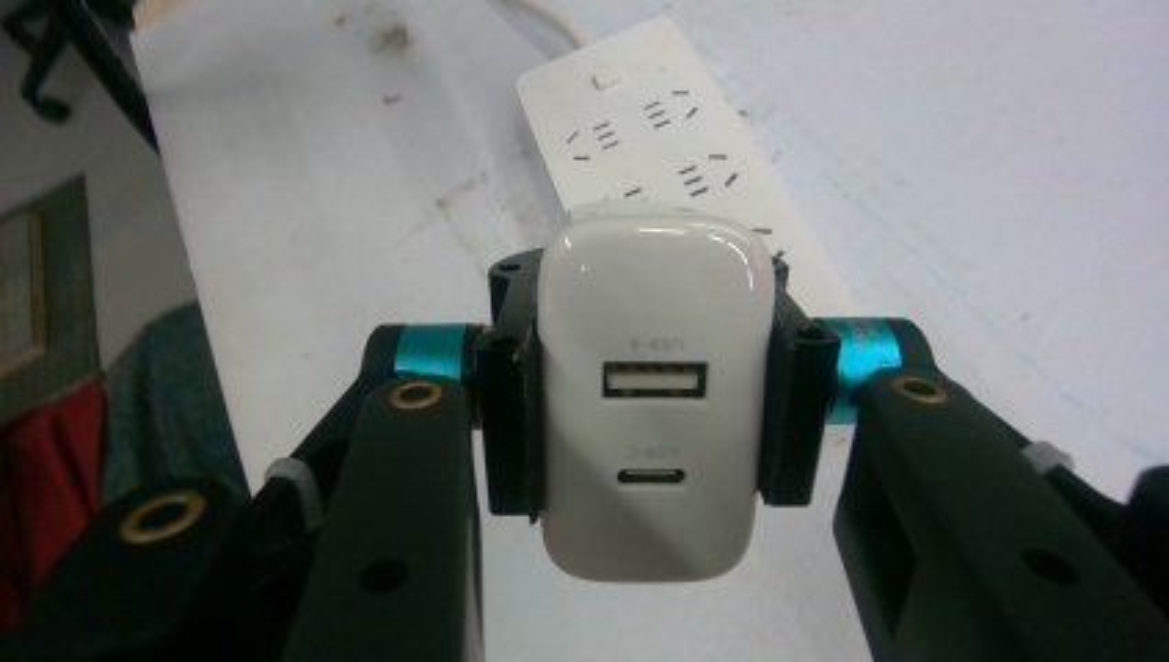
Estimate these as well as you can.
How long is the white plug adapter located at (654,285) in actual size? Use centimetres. It's 5.9 cm long.
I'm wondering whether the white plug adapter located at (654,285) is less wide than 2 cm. no
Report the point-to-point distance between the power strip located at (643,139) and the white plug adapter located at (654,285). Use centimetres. Around 19.9 cm.
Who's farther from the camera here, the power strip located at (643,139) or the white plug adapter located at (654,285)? The power strip sits farther back.
